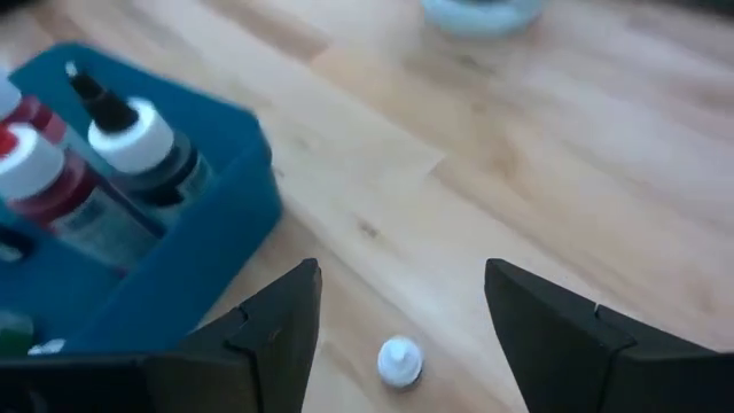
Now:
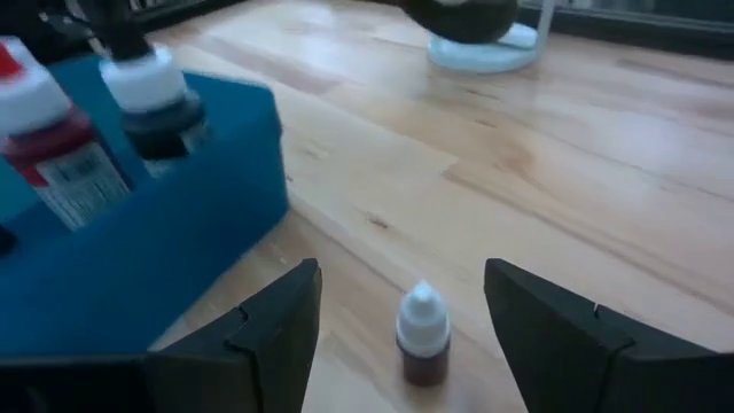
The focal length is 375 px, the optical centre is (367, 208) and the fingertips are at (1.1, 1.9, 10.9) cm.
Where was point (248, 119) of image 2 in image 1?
[237, 155]
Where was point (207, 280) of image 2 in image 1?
[216, 290]
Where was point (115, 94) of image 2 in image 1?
[110, 159]
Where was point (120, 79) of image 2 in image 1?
[113, 149]
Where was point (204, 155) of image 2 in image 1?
[204, 201]
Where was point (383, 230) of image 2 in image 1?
[372, 237]
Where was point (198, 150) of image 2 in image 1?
[196, 196]
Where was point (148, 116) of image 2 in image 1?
[146, 173]
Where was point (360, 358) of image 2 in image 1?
[351, 365]
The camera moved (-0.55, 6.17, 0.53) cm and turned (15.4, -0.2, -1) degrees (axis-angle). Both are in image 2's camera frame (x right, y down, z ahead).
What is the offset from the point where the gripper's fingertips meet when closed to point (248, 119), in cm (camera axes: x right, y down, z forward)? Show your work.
Same point in image 1: (237, 155)
Lens distortion: small
With the camera's turn undone = (237, 155) rotated by (-15.4, 0.2, 1) degrees = (239, 254)
Parallax in y = 254 - 119 = 135 px
Pixels from centre = 254 - 208 = 46 px
Depth = (focal length × move down - pixels from centre × move ahead) / parallax = (375 × 6.17 - 46 × 0.53) / 135 = (2313.75 - 24.38) / 135 = 2289.37 / 135 = 17.0 cm
Right of the camera = (x - centre x) × depth / focal length = (248 - 367) × 17.0 / 375 = -5.4 cm
Down from the camera = (y - centre y) × depth / focal length = (119 - 208) × 17.0 / 375 = -4.0 cm
Offset = (right, down, depth) - fingertips = (-5.4, -4.0, 17.0) - (1.1, 1.9, 10.9) = (-6.5, -5.9, 6.1) cm
Would closing now pinch that exact spot? no
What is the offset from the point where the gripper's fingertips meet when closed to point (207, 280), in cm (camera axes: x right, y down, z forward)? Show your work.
Same point in image 1: (216, 290)
Lens distortion: small
With the camera's turn undone = (216, 290) rotated by (-15.4, 0.2, 1) degrees = (200, 402)
Parallax in y = 402 - 280 = 122 px
Pixels from centre = 402 - 208 = 194 px
Depth = (focal length × move down - pixels from centre × move ahead) / parallax = (375 × 6.17 - 194 × 0.53) / 122 = (2313.75 - 102.82) / 122 = 2210.93 / 122 = 18.1 cm
Right of the camera = (x - centre x) × depth / focal length = (207 - 367) × 18.1 / 375 = -7.7 cm
Down from the camera = (y - centre y) × depth / focal length = (280 - 208) × 18.1 / 375 = 3.5 cm
Offset = (right, down, depth) - fingertips = (-7.7, 3.5, 18.1) - (1.1, 1.9, 10.9) = (-8.8, 1.6, 7.2) cm
Would closing now pinch that exact spot? no
